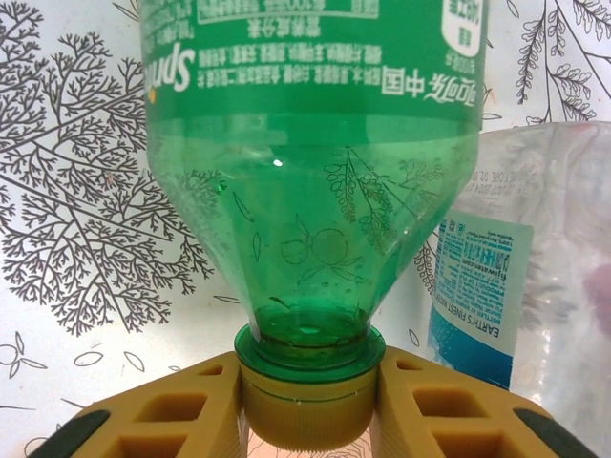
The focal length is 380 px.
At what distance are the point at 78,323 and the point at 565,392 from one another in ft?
0.558

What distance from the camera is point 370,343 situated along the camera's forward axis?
3.16 inches

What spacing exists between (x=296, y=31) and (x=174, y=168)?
0.102ft

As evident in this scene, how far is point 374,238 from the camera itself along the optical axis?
6.6 cm

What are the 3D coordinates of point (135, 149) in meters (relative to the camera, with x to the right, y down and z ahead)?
(-0.044, -0.021, 0.098)

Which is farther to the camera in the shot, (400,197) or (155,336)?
(155,336)

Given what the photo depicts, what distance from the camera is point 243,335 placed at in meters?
0.082

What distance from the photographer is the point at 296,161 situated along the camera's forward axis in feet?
0.195

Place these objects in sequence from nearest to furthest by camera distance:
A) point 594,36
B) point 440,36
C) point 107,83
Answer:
point 440,36 < point 107,83 < point 594,36

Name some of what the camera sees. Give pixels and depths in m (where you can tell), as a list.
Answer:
- blue label (482, 305)
- green plastic bottle (310, 143): 0.059 m

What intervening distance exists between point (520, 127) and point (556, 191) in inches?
1.04

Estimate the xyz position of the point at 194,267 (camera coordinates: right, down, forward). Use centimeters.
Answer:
(-3.0, 1.1, 10.6)

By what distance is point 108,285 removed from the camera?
0.336 feet

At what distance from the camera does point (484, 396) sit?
0.066 m

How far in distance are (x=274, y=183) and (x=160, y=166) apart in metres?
0.024

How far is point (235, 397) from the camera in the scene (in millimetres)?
71

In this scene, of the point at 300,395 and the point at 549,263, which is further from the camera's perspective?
the point at 549,263

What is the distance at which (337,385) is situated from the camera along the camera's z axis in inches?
2.83
